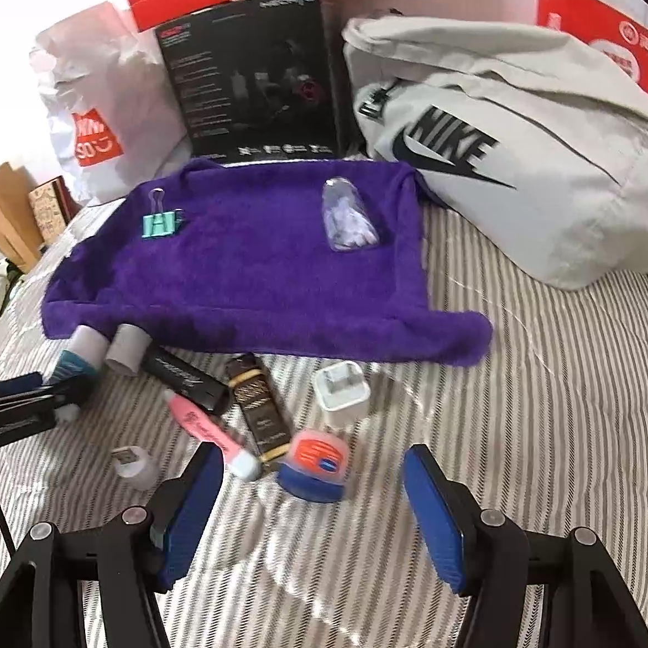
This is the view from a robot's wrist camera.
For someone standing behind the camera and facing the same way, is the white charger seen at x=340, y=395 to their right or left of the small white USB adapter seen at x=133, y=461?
right
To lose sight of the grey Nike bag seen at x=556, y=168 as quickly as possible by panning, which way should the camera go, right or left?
left
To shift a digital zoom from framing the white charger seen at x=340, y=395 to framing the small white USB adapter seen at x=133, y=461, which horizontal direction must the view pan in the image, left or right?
left
